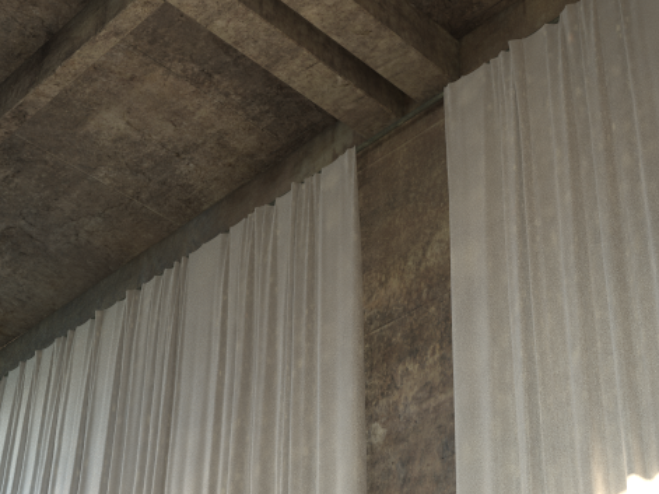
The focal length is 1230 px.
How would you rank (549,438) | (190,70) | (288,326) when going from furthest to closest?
(190,70) → (288,326) → (549,438)

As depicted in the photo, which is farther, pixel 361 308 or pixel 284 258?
pixel 284 258

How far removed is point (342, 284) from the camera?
10.7 metres

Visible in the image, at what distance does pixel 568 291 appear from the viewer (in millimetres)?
8620

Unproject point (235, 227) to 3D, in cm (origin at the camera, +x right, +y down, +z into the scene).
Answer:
(-94, -19, 1249)

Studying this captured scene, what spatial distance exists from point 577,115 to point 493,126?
0.90 m

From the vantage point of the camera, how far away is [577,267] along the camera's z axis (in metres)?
8.66

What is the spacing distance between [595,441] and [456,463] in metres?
1.22

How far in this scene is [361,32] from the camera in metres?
10.6

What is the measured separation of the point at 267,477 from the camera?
10326 mm

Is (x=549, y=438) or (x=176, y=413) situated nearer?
(x=549, y=438)

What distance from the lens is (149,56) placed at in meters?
11.6

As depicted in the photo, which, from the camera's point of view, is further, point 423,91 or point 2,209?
point 2,209

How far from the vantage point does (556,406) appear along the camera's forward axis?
326 inches

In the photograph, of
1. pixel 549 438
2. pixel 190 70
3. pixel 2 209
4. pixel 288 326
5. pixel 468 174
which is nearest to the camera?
pixel 549 438

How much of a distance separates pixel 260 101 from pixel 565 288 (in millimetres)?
4461

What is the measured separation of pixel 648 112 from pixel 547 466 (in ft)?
8.85

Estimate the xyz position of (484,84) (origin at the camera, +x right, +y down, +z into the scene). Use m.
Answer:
(1.31, -1.35, 10.46)

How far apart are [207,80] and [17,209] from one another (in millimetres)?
3016

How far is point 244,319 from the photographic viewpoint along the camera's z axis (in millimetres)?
11593

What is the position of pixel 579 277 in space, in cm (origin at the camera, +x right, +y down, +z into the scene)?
(176, 22, 861)

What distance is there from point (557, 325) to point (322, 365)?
247 centimetres

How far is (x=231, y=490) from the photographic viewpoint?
1052cm
